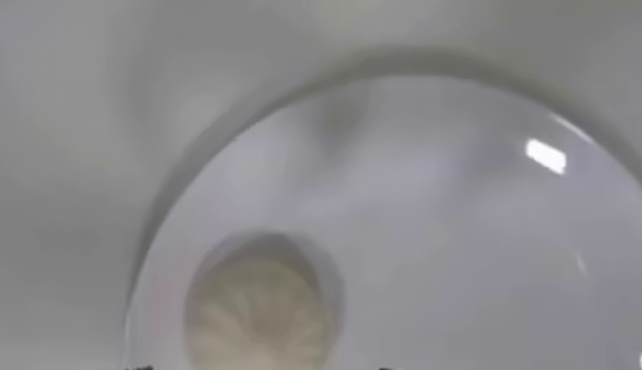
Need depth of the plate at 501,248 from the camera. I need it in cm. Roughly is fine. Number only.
35

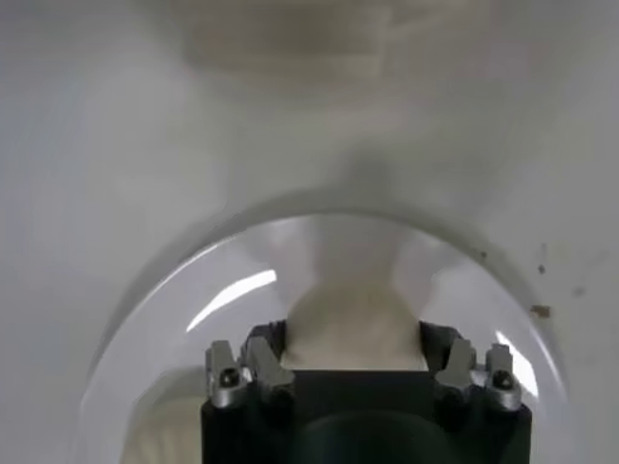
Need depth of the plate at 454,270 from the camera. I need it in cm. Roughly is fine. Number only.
27

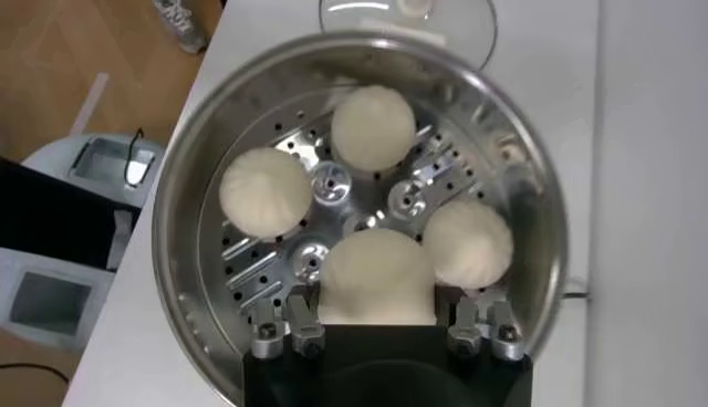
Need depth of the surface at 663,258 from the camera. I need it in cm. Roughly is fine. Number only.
40

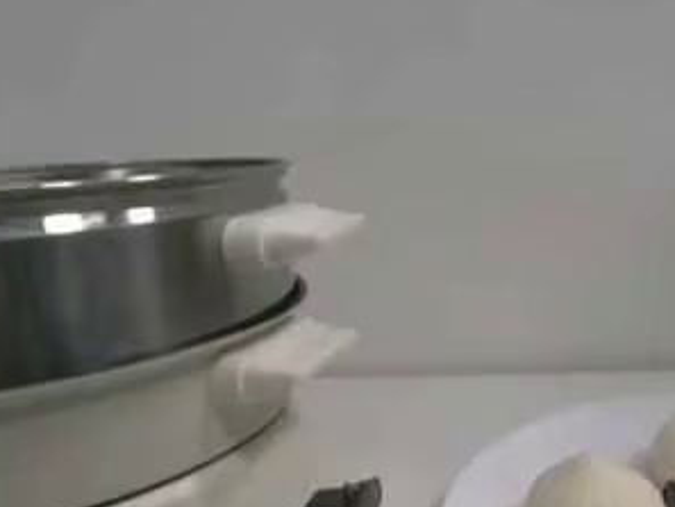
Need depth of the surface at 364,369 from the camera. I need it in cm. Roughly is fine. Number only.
73

